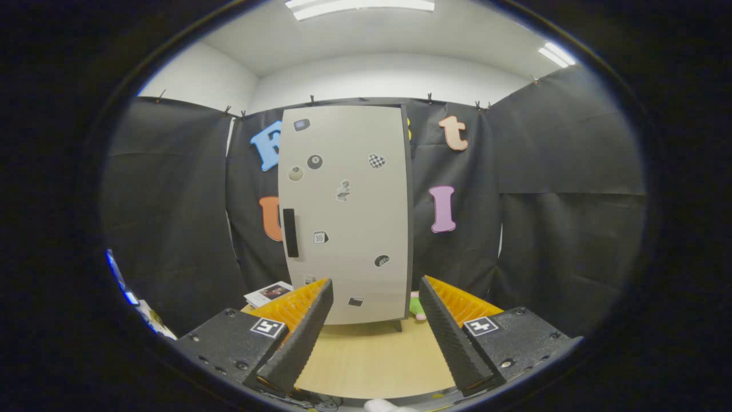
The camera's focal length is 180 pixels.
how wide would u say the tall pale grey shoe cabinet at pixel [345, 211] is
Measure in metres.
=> 0.290 metres.
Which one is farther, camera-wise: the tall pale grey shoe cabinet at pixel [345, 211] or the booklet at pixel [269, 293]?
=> The booklet.
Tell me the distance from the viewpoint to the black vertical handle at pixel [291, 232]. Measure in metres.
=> 0.357 metres.
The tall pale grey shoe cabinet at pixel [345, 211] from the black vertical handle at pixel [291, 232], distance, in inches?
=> 5.0 inches.
